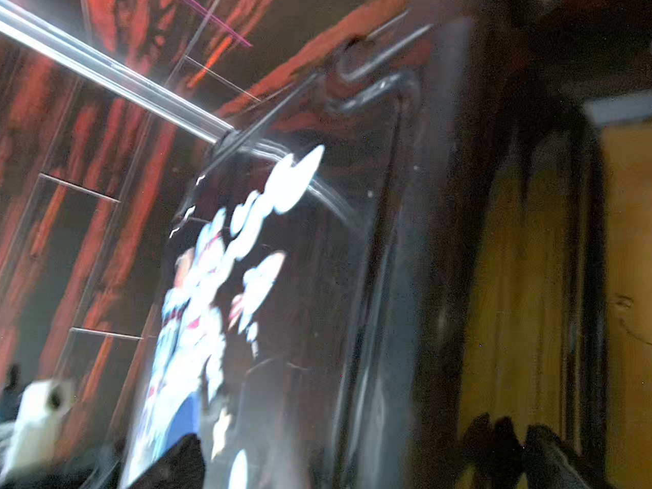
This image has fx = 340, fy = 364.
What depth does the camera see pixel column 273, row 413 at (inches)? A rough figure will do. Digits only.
5
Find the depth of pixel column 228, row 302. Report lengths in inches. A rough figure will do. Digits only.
8
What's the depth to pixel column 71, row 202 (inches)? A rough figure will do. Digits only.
26
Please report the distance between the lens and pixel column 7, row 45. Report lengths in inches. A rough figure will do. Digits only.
23
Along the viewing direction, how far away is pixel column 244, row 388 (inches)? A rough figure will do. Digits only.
6
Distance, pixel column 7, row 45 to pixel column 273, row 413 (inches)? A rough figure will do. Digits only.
30
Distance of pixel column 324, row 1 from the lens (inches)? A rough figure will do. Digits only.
11
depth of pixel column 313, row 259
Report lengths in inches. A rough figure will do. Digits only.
5
